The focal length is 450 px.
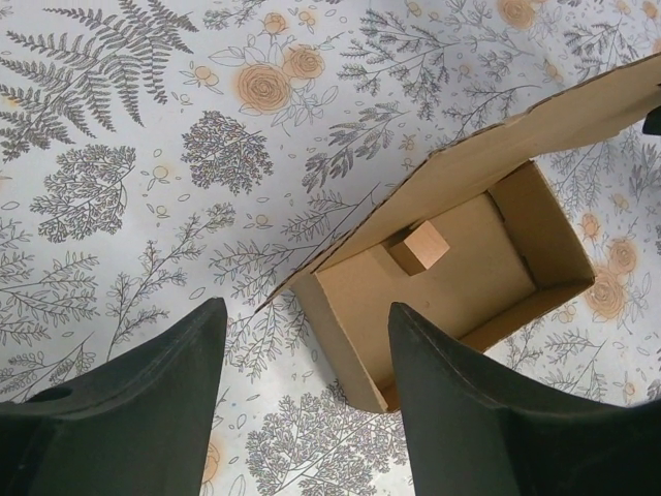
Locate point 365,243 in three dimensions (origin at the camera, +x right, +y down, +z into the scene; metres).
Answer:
(0.022, -0.003, 0.283)

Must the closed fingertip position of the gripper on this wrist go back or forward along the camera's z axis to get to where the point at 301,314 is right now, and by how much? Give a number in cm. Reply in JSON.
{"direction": "forward", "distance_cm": 14.1}

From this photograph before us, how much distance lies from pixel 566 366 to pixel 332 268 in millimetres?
197

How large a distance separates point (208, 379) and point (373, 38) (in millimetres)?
324

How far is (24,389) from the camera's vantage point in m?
0.23

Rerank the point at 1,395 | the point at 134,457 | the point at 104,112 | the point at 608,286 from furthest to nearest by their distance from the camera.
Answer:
the point at 608,286 > the point at 104,112 > the point at 1,395 > the point at 134,457

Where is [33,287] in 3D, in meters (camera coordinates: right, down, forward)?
(-0.171, 0.023, 0.248)

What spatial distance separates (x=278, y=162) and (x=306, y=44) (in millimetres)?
103

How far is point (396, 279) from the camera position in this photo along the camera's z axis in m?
0.32

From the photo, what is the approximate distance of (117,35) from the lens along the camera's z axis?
0.30 meters

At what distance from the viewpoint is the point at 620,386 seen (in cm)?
34.9

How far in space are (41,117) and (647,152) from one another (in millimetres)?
500

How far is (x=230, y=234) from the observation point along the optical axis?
0.29 metres

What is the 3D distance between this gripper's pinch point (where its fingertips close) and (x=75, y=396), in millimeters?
87

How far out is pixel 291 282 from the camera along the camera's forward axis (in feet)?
0.88

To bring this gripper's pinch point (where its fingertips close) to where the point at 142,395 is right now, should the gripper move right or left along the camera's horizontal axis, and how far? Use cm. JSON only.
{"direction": "left", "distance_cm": 2.5}

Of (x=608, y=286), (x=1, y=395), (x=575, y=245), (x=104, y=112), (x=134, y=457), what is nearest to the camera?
(x=134, y=457)

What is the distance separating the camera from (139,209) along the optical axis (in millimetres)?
276

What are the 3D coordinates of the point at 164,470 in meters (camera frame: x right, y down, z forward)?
(-0.033, 0.044, 0.086)

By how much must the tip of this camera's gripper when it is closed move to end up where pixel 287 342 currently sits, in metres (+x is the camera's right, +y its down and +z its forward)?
(-0.021, 0.040, 0.134)

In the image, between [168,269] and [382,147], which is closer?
[168,269]

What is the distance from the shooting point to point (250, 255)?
290 mm

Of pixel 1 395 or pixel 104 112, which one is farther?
pixel 104 112

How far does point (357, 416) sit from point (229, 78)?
0.25m

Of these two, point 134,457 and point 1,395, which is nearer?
point 134,457

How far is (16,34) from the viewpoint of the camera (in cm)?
28.0

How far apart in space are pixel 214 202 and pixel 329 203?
0.262 ft
